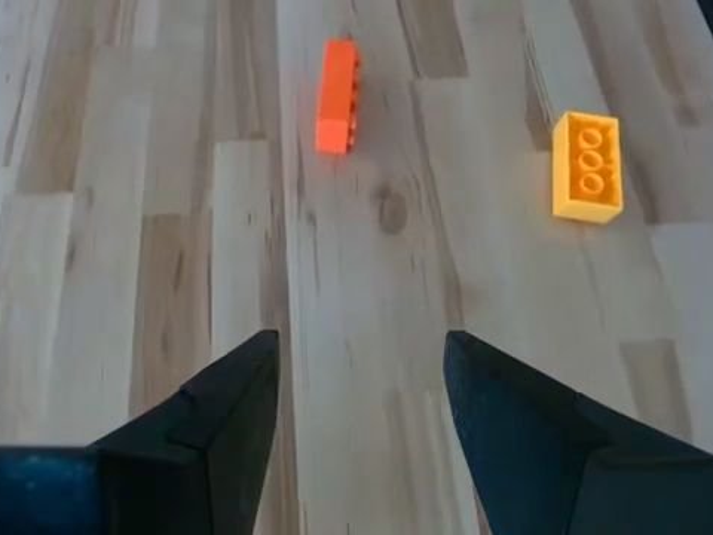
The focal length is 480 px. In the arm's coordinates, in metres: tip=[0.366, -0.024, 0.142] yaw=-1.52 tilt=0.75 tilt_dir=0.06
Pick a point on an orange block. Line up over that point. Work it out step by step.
Orange block: pixel (337, 121)
Going straight down, the gripper lands at: (351, 424)
Error right in the picture ≈ -0.005 m
Error up in the picture ≈ 0.168 m
Picture right, in the arm's axes = (cos(yaw), sin(yaw)) = (cos(-1.52), sin(-1.52)) = (0.051, -0.999)
Picture up, in the arm's axes = (-sin(yaw), cos(yaw)) = (0.999, 0.051)
Move = error right × picture right + error up × picture up = -0.005 × (0.051, -0.999) + 0.168 × (0.999, 0.051) = (0.168, 0.014) m
New position = tip + move = (0.366, -0.024) + (0.168, 0.014) = (0.534, -0.010) m
Distance to move = √(0.168² + 0.014²) = 0.169 m
Lined up before the move (within 0.02 m)? 0.169 ≥ 0.02, so no
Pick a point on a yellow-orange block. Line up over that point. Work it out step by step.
Yellow-orange block: pixel (587, 161)
Going straight down, the gripper lands at: (351, 424)
Error right in the picture ≈ 0.146 m
Error up in the picture ≈ 0.149 m
Picture right, in the arm's axes = (cos(yaw), sin(yaw)) = (cos(-1.52), sin(-1.52)) = (0.051, -0.999)
Picture up, in the arm's axes = (-sin(yaw), cos(yaw)) = (0.999, 0.051)
Move = error right × picture right + error up × picture up = 0.146 × (0.051, -0.999) + 0.149 × (0.999, 0.051) = (0.156, -0.138) m
New position = tip + move = (0.366, -0.024) + (0.156, -0.138) = (0.522, -0.162) m
Distance to move = √(0.156² + (-0.138)²) = 0.208 m
Lined up before the move (within 0.02 m)? 0.208 ≥ 0.02, so no
